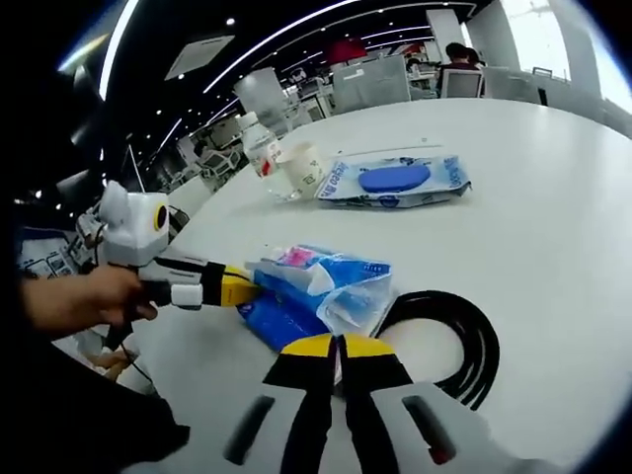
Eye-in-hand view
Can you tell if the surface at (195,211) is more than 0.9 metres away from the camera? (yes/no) yes
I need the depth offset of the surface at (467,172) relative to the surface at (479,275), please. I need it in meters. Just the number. 0.108
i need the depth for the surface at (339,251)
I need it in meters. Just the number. 0.244
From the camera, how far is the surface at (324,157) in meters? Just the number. 0.499
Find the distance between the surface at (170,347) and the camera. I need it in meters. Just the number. 0.218
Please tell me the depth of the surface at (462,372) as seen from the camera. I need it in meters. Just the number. 0.106
